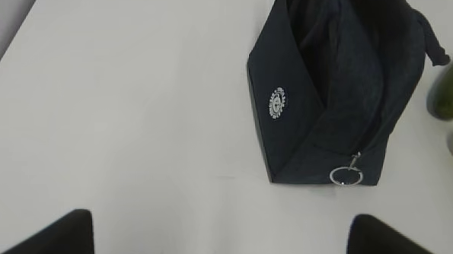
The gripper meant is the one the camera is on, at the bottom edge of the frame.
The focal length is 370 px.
> Determine if the end effector, advanced 20 inches along its pointing direction, would still be short of the bag near column 335, row 65. Write 1 for yes and 0 for no.
0
> sideways and vertical correction to aim the gripper at the bag near column 335, row 65? In inches, please. Round it. Leave out the unit. Use signs: + is left and down.
(-4, -1)
> Could you estimate how far the round white logo near column 278, row 98 is from the camera? In inches, please. Round it. Leave out the unit.
16
